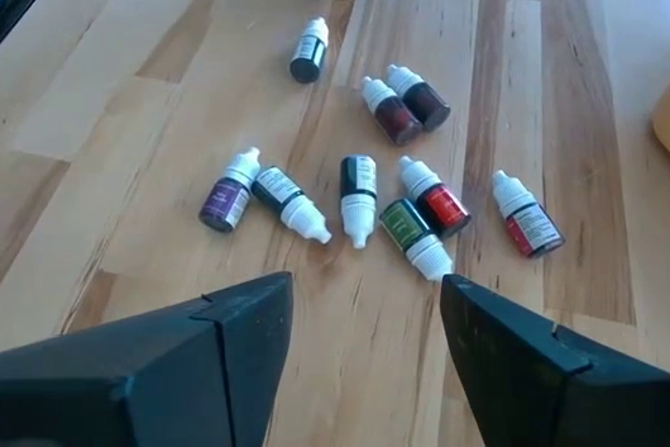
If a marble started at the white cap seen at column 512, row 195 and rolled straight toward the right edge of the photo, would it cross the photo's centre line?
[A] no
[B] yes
A
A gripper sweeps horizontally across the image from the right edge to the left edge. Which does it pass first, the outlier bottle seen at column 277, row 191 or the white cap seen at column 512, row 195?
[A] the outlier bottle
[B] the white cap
B
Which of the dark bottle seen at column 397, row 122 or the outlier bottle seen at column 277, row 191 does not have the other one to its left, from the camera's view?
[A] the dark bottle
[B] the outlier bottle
B
